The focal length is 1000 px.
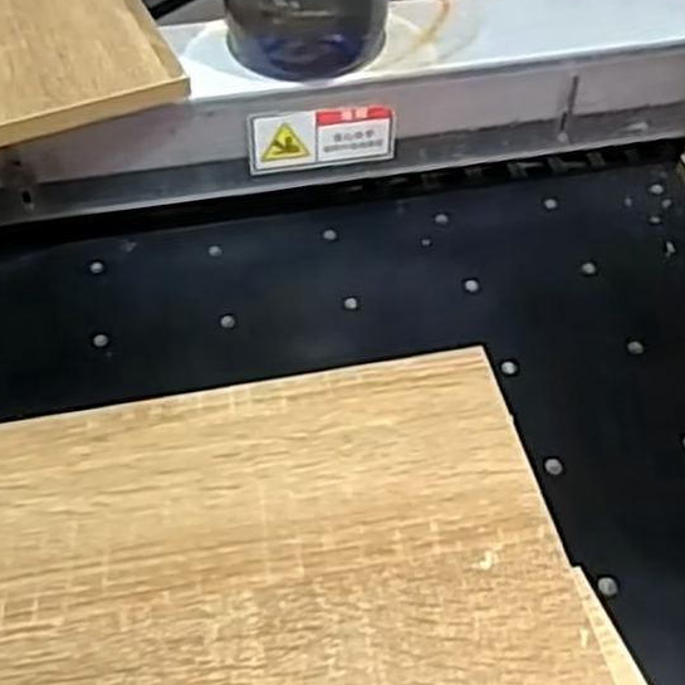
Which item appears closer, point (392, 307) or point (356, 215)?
point (392, 307)

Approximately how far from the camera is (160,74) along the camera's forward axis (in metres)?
0.612

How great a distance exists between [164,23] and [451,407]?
1.228 feet

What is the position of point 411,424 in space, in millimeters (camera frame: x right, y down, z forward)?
(33, 39, 498)

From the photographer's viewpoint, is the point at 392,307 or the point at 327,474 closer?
the point at 327,474

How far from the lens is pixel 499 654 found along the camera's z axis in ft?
1.329

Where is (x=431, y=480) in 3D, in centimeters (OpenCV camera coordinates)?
(4.0, 6.3, 47.1)

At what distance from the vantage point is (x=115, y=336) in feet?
2.130

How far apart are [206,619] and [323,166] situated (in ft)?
1.190

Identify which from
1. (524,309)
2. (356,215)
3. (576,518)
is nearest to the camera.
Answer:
(576,518)

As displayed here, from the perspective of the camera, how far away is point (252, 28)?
0.655m

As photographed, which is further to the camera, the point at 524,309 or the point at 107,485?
the point at 524,309

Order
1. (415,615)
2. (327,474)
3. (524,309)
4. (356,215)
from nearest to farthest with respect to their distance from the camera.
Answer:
1. (415,615)
2. (327,474)
3. (524,309)
4. (356,215)

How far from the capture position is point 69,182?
677mm

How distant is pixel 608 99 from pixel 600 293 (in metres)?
0.143

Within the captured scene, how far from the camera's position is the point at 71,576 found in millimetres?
446

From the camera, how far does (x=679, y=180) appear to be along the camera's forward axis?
75.6 cm

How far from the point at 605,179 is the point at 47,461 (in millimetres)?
471

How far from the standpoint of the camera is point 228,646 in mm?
415

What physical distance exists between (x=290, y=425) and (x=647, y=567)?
0.200 m

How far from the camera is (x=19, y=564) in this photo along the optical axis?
454 millimetres

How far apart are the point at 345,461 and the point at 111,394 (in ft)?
0.668

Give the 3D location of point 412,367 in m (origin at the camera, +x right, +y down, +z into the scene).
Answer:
(0.036, 0.012, 0.529)
